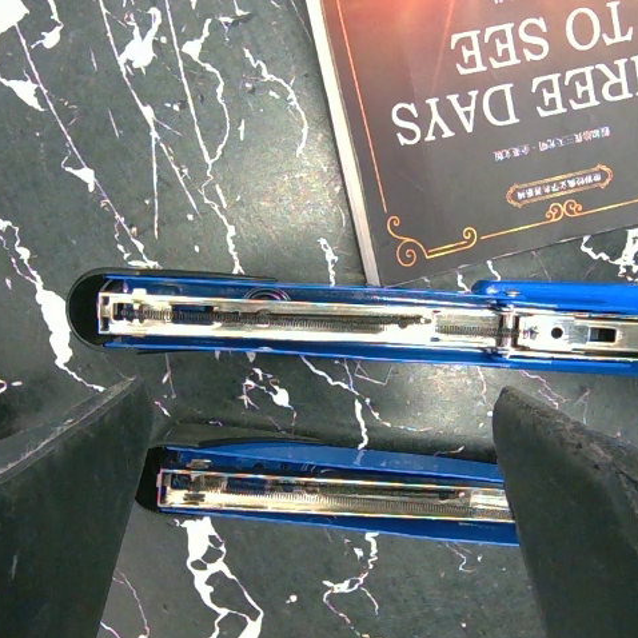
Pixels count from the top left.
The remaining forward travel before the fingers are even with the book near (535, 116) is 98 millimeters.
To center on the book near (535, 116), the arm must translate right.
